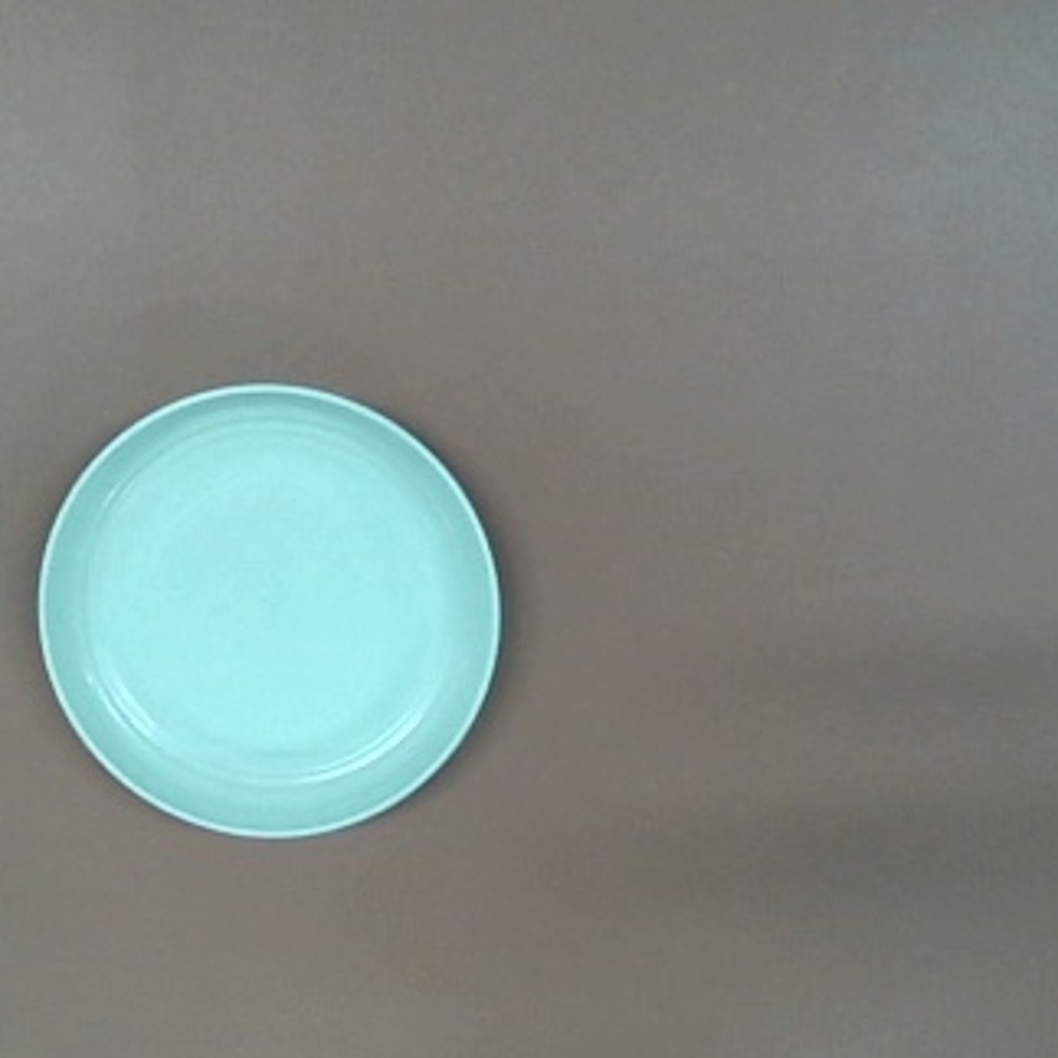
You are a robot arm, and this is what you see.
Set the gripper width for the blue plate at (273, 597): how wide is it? 0.197 m.
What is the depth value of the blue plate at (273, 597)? 0.561 m.
